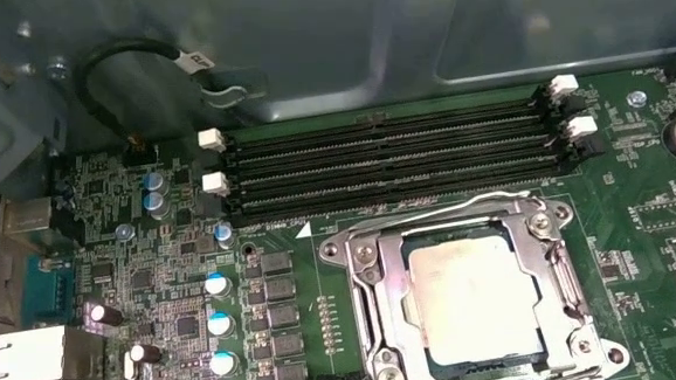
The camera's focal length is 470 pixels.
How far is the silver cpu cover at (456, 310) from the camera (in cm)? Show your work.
Actual size ≈ 8.3 cm
Opposite edges: (359, 332), (578, 283)
Size in the image = sqrt((578 - 359)^2 + (332 - 283)^2) = 224 px
Distance from the camera = focal length * actual size / size in the image = 470 * 8.3 / 224 = 17.4 cm
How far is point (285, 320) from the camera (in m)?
0.167
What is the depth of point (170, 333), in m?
0.174
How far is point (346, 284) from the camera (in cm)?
17.9
